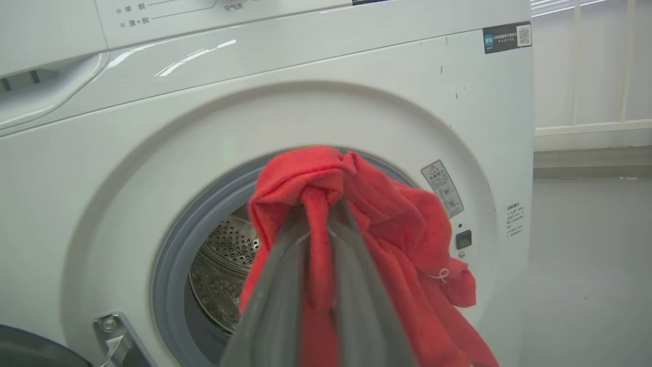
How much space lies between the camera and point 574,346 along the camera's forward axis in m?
0.575

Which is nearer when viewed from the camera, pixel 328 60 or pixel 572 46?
pixel 328 60

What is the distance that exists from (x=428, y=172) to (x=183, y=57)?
265 millimetres

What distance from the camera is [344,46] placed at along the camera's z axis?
8.66 inches

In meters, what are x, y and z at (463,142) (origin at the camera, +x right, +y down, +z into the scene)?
(0.151, -0.037, 0.272)

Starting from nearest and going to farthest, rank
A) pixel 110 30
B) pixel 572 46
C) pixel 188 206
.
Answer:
pixel 110 30, pixel 188 206, pixel 572 46

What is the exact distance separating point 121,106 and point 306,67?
149 millimetres

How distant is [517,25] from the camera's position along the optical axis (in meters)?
0.253

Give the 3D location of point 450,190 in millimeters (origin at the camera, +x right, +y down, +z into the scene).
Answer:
(155, 16, 307)

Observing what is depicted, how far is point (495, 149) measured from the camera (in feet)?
0.930

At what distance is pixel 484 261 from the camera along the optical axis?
34.1cm

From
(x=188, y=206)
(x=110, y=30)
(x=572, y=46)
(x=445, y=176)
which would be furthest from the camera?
(x=572, y=46)

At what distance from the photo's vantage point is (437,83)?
247mm

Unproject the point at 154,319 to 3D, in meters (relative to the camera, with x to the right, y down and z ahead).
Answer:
(-0.177, 0.149, 0.258)

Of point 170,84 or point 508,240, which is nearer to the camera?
point 170,84

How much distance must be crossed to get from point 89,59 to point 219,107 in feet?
0.319

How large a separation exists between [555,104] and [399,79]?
194.9cm

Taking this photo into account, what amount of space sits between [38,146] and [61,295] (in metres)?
0.134

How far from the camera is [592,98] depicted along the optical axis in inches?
57.47

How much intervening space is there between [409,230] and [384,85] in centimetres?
15.9

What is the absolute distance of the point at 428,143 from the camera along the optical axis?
10.98 inches

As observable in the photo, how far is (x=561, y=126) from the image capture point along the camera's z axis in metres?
1.551

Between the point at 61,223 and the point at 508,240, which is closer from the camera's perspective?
the point at 61,223
